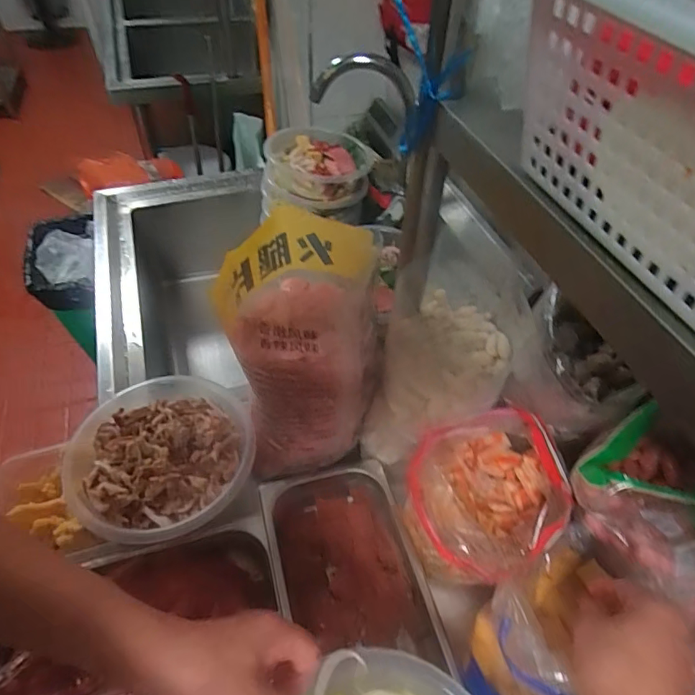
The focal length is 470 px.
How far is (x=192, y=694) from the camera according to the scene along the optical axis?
0.326m

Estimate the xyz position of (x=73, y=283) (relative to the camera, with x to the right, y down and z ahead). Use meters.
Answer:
(-0.707, -0.164, 1.222)

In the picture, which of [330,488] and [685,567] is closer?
[685,567]

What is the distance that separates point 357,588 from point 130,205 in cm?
93.4

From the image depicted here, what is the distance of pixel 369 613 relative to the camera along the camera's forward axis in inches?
22.95

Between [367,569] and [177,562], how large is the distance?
0.246 metres

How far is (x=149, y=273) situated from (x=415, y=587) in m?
0.984

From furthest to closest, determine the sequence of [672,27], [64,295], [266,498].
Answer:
[64,295] > [266,498] > [672,27]

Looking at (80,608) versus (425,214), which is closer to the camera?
(80,608)

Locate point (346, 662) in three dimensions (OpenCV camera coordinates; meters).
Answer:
(-0.001, 0.258, 0.387)

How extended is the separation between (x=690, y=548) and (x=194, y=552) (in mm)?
562

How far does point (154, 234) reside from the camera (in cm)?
112.6

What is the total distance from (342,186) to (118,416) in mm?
636

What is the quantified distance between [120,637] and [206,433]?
0.309 m

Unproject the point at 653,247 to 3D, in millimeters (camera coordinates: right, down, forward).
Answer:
(153, -50, 238)

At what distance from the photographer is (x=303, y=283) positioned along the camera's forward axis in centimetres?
63.5

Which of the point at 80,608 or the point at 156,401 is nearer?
the point at 80,608

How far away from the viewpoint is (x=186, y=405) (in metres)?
0.659

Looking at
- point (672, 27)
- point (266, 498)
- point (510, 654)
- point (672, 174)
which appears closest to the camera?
point (672, 174)

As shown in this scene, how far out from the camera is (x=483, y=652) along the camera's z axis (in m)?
0.479

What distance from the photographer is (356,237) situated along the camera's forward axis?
58.3cm

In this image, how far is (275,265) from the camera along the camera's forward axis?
0.612 m

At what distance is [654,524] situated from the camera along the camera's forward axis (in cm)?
48.8
